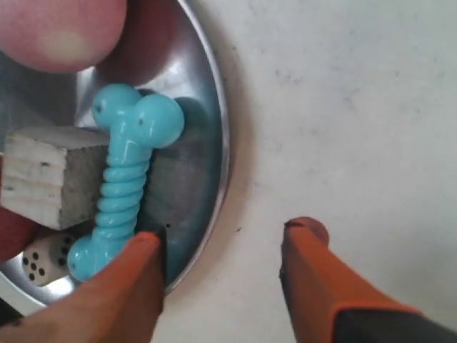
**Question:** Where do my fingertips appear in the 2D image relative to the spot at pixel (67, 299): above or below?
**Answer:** Above

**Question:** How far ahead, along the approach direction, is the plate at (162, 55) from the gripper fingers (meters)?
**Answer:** 0.116 m

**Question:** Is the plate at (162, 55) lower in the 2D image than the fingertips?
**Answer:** No

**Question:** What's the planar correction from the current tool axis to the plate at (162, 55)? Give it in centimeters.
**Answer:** Left by 3.7 cm, then up by 5.6 cm

